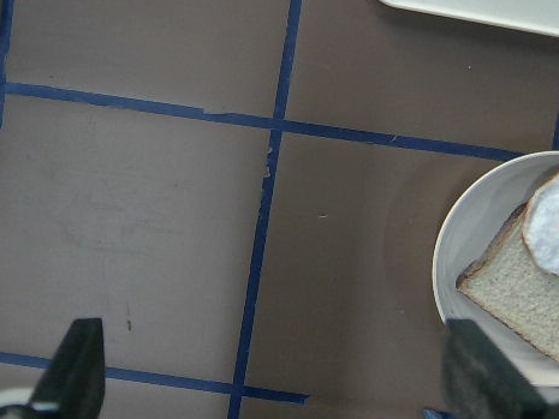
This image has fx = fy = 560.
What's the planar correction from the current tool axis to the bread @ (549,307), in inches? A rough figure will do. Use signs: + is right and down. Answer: (10, 5)
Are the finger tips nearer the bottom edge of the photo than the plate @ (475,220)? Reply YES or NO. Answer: YES
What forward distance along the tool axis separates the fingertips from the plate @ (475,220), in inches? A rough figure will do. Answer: 12
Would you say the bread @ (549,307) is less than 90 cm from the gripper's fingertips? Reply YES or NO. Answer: YES
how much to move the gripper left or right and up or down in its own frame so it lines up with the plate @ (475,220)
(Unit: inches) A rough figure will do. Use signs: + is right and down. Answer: (8, 2)
